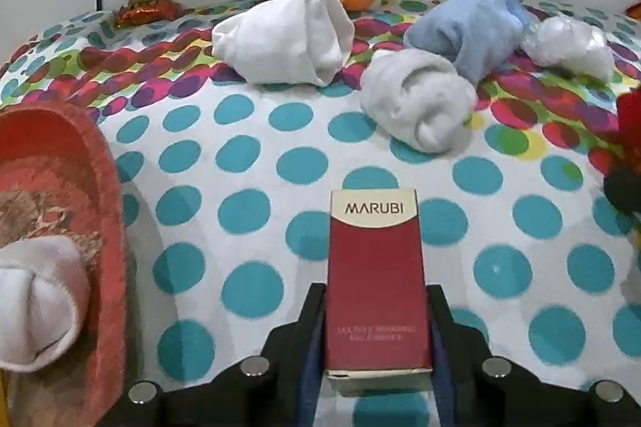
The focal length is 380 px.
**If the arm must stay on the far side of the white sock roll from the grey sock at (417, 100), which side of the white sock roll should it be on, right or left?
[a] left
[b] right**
[a] left

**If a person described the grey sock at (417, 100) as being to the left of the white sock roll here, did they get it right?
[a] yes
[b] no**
[b] no

